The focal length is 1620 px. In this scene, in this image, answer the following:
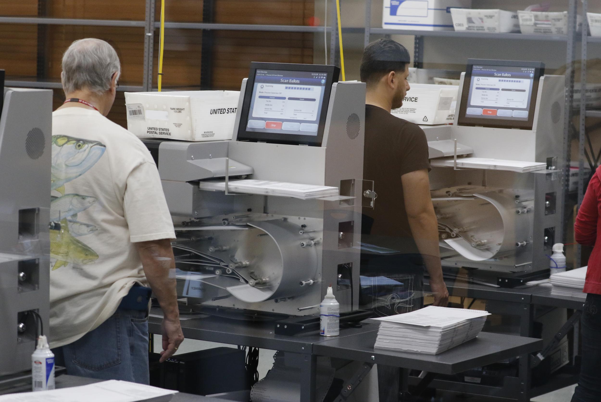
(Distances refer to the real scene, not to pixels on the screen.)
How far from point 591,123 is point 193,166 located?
247cm

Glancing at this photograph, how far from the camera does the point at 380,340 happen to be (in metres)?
4.54

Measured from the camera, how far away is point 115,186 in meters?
3.98

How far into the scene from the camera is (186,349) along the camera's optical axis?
17.9 feet

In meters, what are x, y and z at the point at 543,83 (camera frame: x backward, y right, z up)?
(-6.46, 0.97, 0.47)

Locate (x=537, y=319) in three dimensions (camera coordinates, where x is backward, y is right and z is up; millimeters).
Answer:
(-6258, 912, -455)

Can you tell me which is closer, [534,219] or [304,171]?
[304,171]

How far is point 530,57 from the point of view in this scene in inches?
282

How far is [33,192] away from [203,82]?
644 centimetres

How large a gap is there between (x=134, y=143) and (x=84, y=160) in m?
0.13

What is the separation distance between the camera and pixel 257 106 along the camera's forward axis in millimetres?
5250

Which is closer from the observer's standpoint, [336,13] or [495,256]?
[495,256]

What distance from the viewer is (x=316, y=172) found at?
194 inches

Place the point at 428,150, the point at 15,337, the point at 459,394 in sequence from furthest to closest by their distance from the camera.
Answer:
1. the point at 459,394
2. the point at 428,150
3. the point at 15,337

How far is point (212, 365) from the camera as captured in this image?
5.85 meters

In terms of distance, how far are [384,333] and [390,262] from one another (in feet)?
4.80

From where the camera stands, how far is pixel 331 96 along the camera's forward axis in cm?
494

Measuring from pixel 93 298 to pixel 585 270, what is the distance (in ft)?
8.67

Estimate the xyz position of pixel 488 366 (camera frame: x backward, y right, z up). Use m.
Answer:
(-6.91, 0.80, -0.71)

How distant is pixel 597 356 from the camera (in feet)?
16.9

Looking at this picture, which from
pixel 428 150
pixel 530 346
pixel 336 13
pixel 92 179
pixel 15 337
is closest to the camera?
pixel 15 337

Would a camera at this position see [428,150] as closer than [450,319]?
No

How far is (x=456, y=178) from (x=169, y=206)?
1.72 m
